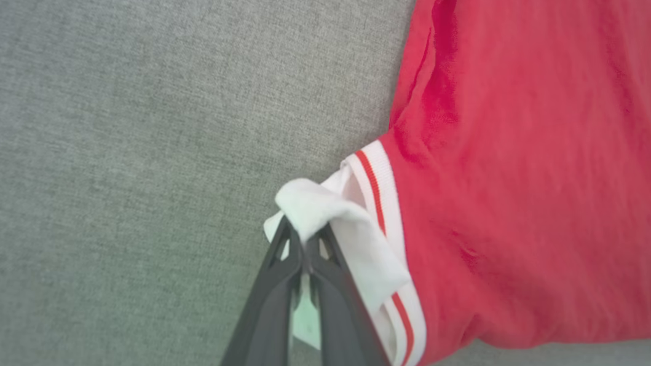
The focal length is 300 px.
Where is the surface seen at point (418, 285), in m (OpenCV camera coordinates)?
(0.040, 0.045, 0.136)

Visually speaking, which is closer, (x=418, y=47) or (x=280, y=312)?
(x=280, y=312)

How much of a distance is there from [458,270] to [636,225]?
0.145 m

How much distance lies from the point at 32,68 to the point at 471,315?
0.216 m

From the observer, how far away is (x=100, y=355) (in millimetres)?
116

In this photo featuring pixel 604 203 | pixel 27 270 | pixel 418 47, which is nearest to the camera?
pixel 27 270

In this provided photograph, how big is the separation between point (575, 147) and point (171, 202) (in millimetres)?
229

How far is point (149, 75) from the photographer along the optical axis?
0.118m

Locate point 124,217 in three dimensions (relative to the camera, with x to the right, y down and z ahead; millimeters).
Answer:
(-81, 14, 117)

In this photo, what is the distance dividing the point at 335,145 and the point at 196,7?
86 mm

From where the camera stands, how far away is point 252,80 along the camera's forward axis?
0.131 meters

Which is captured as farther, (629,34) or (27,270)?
(629,34)

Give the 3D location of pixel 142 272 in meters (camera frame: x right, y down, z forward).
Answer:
(-0.075, 0.037, 0.120)

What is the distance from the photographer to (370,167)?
13.3cm

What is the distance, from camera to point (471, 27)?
162 millimetres

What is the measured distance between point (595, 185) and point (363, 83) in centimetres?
16.3

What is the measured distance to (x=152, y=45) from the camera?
11.8cm

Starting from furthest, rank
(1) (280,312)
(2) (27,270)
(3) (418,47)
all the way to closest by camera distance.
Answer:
1. (3) (418,47)
2. (2) (27,270)
3. (1) (280,312)

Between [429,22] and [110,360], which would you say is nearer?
[110,360]

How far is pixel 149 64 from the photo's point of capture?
0.387 feet

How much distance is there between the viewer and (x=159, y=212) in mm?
121

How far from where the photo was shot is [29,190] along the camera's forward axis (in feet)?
0.348

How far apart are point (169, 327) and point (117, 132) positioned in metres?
0.083
